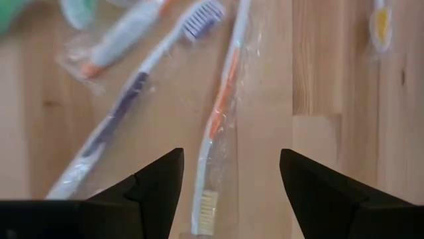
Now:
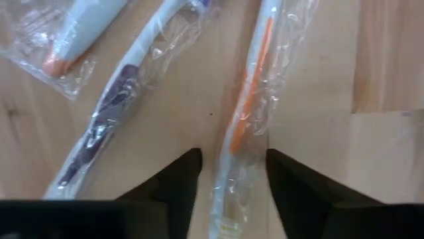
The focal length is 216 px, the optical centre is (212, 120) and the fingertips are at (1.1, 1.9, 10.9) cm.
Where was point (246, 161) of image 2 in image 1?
[221, 146]
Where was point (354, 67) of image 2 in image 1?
[292, 81]
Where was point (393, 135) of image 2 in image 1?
[321, 131]
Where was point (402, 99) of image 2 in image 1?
[324, 106]
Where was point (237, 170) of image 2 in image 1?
[214, 152]
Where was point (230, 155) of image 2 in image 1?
[209, 139]
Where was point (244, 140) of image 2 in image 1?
[219, 128]
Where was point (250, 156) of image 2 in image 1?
[224, 143]
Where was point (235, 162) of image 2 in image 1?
[213, 145]
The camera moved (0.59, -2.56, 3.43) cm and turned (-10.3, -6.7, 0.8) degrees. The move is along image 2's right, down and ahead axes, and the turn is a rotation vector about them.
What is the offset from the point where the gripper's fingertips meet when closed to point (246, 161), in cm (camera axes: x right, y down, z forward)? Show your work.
Match in image 1: (221, 146)
Lens distortion: small
Corrected for the turn = (221, 146) rotated by (10.3, 6.7, -0.8) degrees = (247, 107)
Parallax in y = 107 − 161 = -54 px
Pixels from centre = 107 − 120 = -13 px
Depth = (focal length × move down − pixels from centre × move ahead) / parallax = (216 × (-2.56) − (-13) × 3.43) / (-54) = (-552.96 − (-44.59)) / (-54) = -508.37 / (-54) = 9.4 cm
Right of the camera = (x − centre x) × depth / focal length = (246 − 212) × 9.4 / 216 = 1.5 cm
Down from the camera = (y − centre y) × depth / focal length = (161 − 120) × 9.4 / 216 = 1.8 cm
From the fingertips = (right, down, depth) − fingertips = (1.5, 1.8, 9.4) − (1.1, 1.9, 10.9) = (0.4, -0.1, -1.5) cm
Between the fingers? yes
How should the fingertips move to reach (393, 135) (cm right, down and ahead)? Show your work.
Match in image 1: (321, 131)
Lens distortion: small
Corrected for the turn = (321, 131) rotated by (10.3, 6.7, -0.8) degrees = (356, 90)
Parallax in y = 90 − 135 = -45 px
Pixels from centre = 90 − 120 = -30 px
Depth = (focal length × move down − pixels from centre × move ahead) / parallax = (216 × (-2.56) − (-30) × 3.43) / (-45) = (-552.96 − (-102.9)) / (-45) = -450.06 / (-45) = 10.0 cm
Right of the camera = (x − centre x) × depth / focal length = (393 − 212) × 10.0 / 216 = 8.4 cm
Down from the camera = (y − centre y) × depth / focal length = (135 − 120) × 10.0 / 216 = 0.7 cm
From the fingertips = (right, down, depth) − fingertips = (8.4, 0.7, 10.0) − (1.1, 1.9, 10.9) = (7.3, -1.2, -0.9) cm
Between the fingers? no
